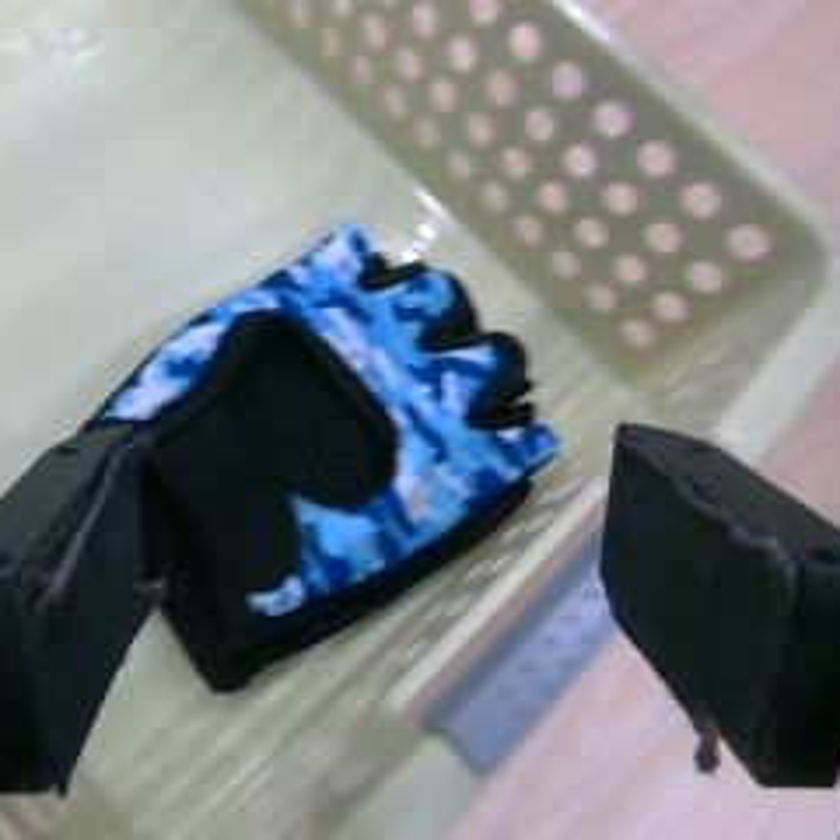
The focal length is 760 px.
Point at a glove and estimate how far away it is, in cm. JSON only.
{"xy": [348, 449], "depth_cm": 19.6}
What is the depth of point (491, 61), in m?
0.20
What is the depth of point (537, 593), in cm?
14.1
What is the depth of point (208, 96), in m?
0.26
